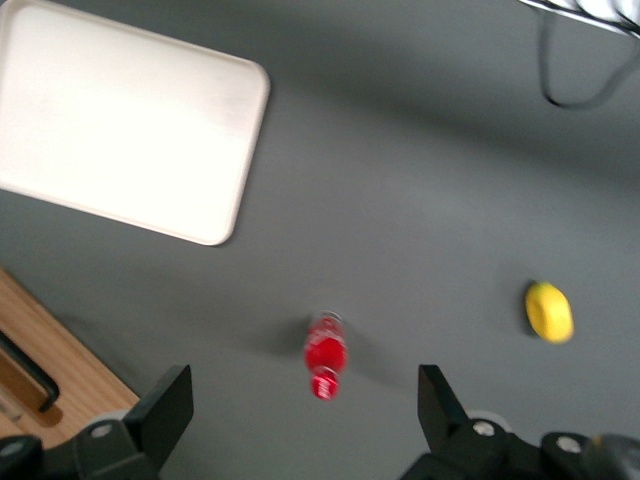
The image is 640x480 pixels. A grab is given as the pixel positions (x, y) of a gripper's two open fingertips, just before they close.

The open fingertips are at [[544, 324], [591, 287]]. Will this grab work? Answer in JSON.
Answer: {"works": false, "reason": "finger_hits_object"}

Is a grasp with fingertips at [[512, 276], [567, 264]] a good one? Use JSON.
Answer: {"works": false, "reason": "misses"}

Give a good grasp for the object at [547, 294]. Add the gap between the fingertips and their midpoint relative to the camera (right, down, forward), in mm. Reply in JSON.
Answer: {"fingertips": [[521, 319], [570, 304]], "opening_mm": 75, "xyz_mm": [328, 106, 567]}

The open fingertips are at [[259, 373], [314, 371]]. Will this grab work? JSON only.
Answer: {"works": false, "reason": "finger_hits_object"}

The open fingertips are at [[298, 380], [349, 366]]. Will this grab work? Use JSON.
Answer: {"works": true}

